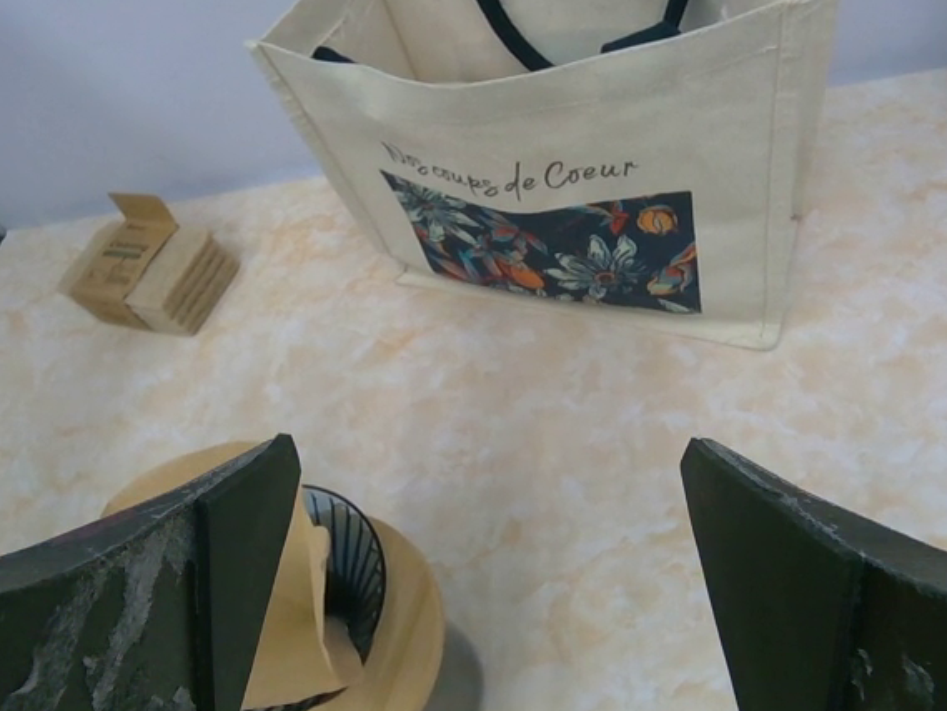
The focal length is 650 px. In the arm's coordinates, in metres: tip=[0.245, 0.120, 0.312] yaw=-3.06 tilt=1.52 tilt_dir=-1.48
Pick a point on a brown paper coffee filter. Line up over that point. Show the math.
Brown paper coffee filter: pixel (308, 658)
Where the gripper would land: (621, 696)
Offset right in the picture ≈ -0.076 m
Offset up in the picture ≈ -0.025 m, ignoring height (the point only appears above the landing spot because of the viewpoint)
Picture right, in the arm's axes = (cos(yaw), sin(yaw)) = (cos(-3.06), sin(-3.06)) = (-0.997, -0.082)
Picture up, in the arm's axes = (-sin(yaw), cos(yaw)) = (0.082, -0.997)
Move = offset right × picture right + offset up × picture up = -0.076 × (-0.997, -0.082) + (-0.025) × (0.082, -0.997) = (0.074, 0.031) m
Target = tip + move = (0.245, 0.120) + (0.074, 0.031) = (0.319, 0.151) m
Length of the move = √(0.074² + 0.031²) = 0.080 m
Lined up before moving (within 0.02 m)? 0.080 ≥ 0.02, so no
